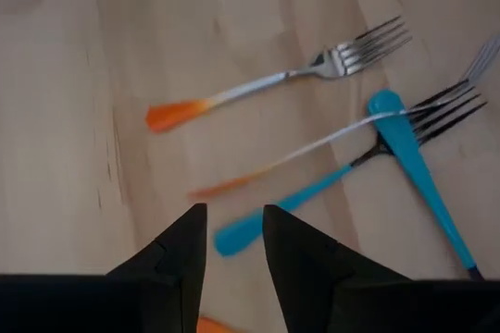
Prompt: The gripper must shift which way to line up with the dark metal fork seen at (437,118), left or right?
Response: Right, no doubt.

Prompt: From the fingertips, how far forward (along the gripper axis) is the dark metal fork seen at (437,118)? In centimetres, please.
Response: About 9.0 cm along the axis.

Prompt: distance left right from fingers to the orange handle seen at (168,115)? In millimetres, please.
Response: 41 mm left, roughly.

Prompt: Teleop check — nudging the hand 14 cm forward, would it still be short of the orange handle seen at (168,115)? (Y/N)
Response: N

